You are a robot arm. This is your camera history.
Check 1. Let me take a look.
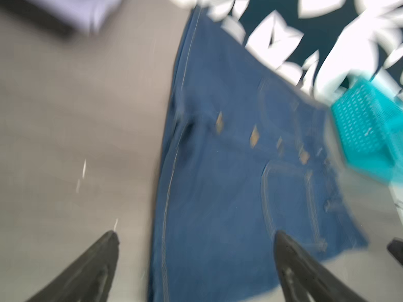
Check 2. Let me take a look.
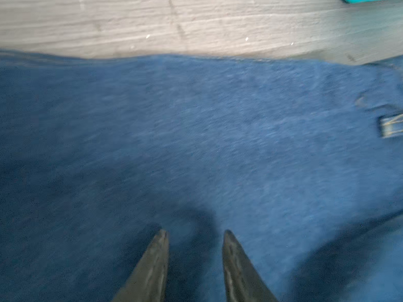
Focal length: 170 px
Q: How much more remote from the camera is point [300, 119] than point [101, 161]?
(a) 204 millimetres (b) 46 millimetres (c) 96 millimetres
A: (b) 46 millimetres
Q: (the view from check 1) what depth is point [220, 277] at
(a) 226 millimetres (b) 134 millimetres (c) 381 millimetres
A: (a) 226 millimetres
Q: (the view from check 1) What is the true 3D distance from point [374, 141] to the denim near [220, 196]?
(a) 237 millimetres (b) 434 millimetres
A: (b) 434 millimetres
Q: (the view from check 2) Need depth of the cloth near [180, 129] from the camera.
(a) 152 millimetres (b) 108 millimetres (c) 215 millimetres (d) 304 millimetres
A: (b) 108 millimetres
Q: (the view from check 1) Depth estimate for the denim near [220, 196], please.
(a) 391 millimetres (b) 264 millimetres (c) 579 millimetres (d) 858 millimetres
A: (b) 264 millimetres
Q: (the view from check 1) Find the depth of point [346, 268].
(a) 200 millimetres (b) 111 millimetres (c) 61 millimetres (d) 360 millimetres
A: (d) 360 millimetres
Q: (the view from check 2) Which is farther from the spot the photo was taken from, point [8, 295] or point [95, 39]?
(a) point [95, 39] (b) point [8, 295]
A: (a) point [95, 39]
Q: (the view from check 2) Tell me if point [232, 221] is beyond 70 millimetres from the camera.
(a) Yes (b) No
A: (a) Yes
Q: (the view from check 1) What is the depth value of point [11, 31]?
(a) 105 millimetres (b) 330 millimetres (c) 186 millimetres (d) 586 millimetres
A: (c) 186 millimetres
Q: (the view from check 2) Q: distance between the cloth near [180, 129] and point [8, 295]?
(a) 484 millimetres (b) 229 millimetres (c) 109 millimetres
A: (c) 109 millimetres
